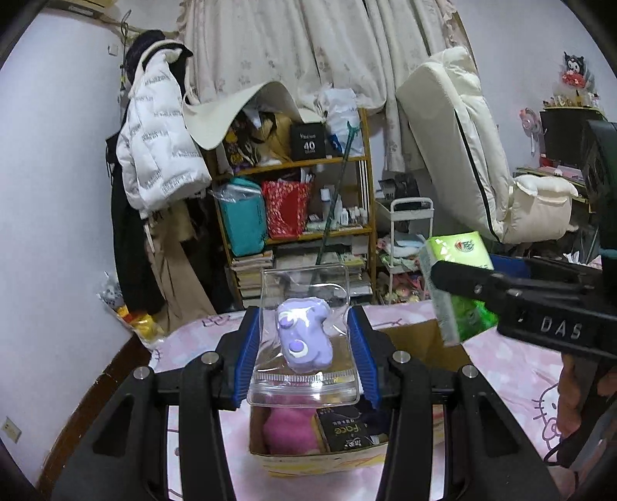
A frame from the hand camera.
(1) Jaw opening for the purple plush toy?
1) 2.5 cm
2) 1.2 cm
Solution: 1) 2.5 cm
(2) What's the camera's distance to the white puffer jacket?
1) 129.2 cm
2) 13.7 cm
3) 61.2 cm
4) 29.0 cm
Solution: 3) 61.2 cm
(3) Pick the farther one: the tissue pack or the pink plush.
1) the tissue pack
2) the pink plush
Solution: 2) the pink plush
